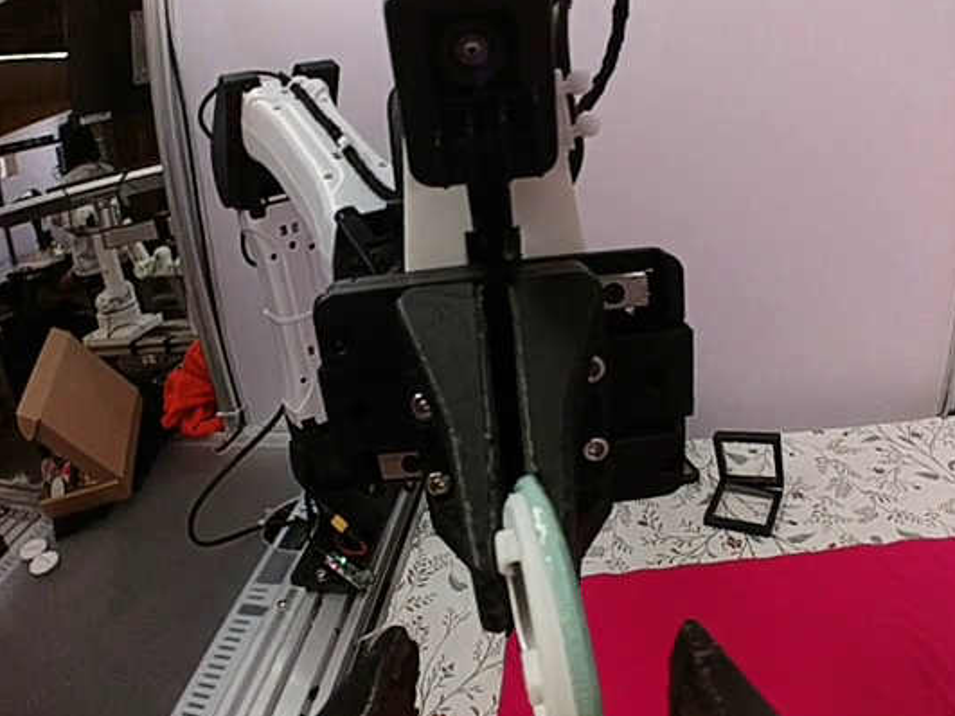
how much left or right till im lined up with the disc seen at column 560, row 673
In mm, please. Roughly is fine. Count left as positive. Answer: -2
